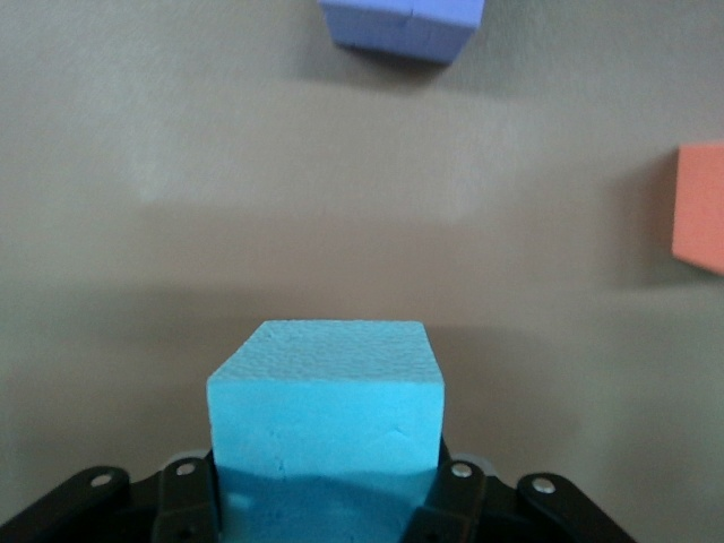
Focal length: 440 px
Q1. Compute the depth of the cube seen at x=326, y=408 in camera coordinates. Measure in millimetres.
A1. 106 millimetres

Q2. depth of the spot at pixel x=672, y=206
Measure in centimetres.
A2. 22.9 centimetres

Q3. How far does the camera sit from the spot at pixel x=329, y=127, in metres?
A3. 0.222 metres

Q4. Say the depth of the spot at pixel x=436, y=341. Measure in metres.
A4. 0.249 metres

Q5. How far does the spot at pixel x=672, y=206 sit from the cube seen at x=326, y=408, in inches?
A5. 8.7 inches

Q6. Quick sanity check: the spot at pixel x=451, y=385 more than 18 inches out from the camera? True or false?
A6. False

